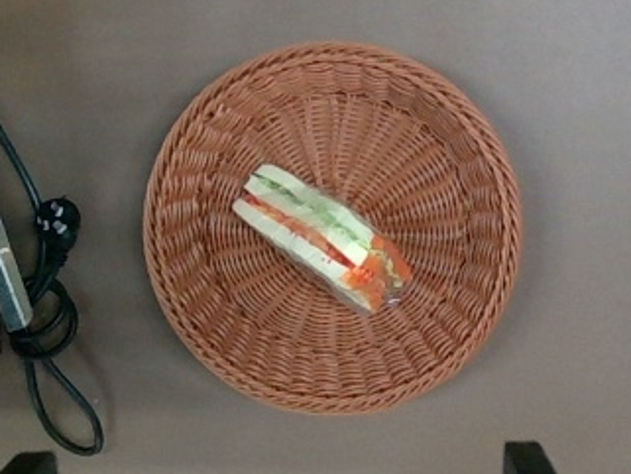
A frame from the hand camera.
**Question:** Which one would leave less free room on a small plate if set down on it, the basket located at 187,294 or the sandwich?
A) the sandwich B) the basket
**Answer:** B

**Question:** If each were laid down on its own shelf, which would need the shorter shelf, the sandwich or the basket located at 187,294?
A) the basket B) the sandwich
**Answer:** B

**Question:** Would the basket located at 187,294 have to move leftward in the picture to reach its centre?
A) yes B) no
**Answer:** B

